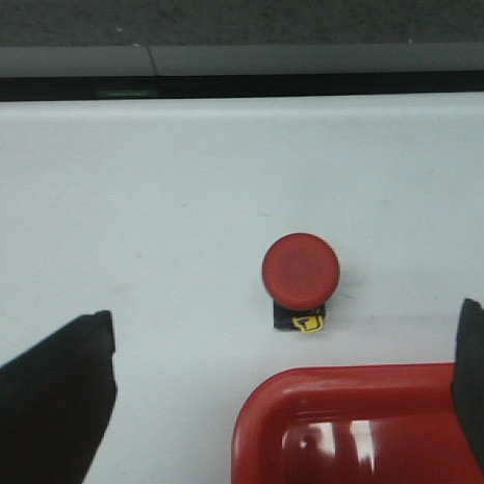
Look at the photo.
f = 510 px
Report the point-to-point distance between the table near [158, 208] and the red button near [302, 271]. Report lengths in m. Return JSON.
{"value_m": 0.129}
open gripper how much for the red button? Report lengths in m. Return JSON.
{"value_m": 0.036}
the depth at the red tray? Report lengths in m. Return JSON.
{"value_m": 0.254}
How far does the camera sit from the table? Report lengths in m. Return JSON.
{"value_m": 0.324}
